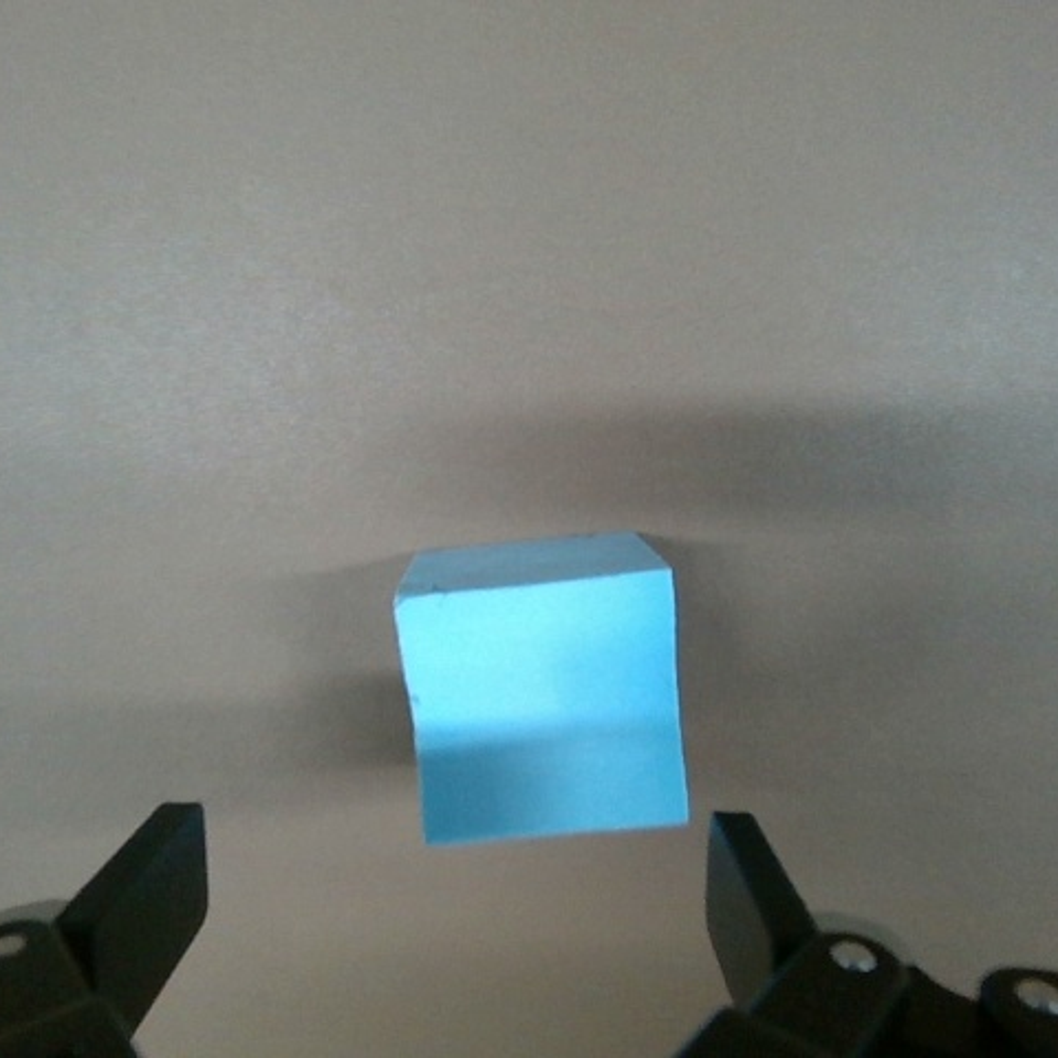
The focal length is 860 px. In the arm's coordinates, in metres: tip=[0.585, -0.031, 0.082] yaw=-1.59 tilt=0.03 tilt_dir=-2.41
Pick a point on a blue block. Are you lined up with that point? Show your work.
Blue block: at (536, 644)
Spot straight below the gripper: (461, 820)
Gap right in the picture: about 0.016 m
Gap up in the picture: about 0.038 m
Picture right, in the arm's axes = (cos(yaw), sin(yaw)) = (cos(-1.59), sin(-1.59)) = (-0.019, -1.000)
Picture up, in the arm's axes = (-sin(yaw), cos(yaw)) = (1.000, -0.019)
Move = gap right * picture right + gap up * picture up = 0.016 * (-0.019, -1.000) + 0.038 * (1.000, -0.019) = (0.038, -0.017) m
New position = tip + move = (0.585, -0.031) + (0.038, -0.017) = (0.623, -0.048) m
Length of the move = sqrt(0.038^2 + (-0.017)^2) = 0.042 m
Lined up (within 0.02 m)? 0.042 >= 0.02, so no
